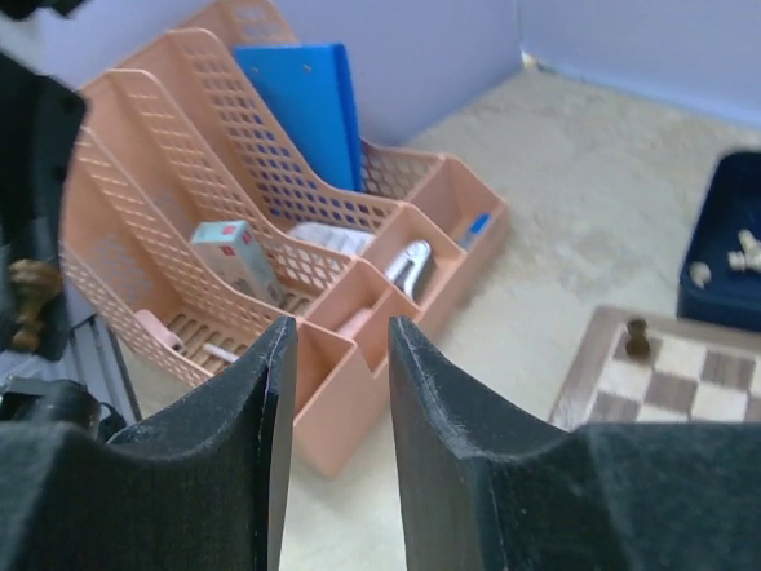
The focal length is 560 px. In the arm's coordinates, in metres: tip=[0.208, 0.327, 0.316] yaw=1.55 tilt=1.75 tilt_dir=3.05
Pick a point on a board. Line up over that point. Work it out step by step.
Board: pixel (719, 373)
Where the gripper would land: below the picture
Gap right in the picture: about 0.183 m
Gap up in the picture: about 0.147 m
Picture right, in the arm's axes = (cos(yaw), sin(yaw)) = (cos(1.55), sin(1.55)) = (0.021, 1.000)
Picture up, in the arm's axes = (-sin(yaw), cos(yaw)) = (-1.000, 0.021)
Move = gap right * picture right + gap up * picture up = 0.183 * (0.021, 1.000) + 0.147 * (-1.000, 0.021) = (-0.143, 0.186) m
New position = tip + move = (0.208, 0.327) + (-0.143, 0.186) = (0.065, 0.513) m
Length of the move = sqrt((-0.143)^2 + 0.186^2) = 0.235 m
Lined up already (within 0.02 m)? 0.235 >= 0.02, so no
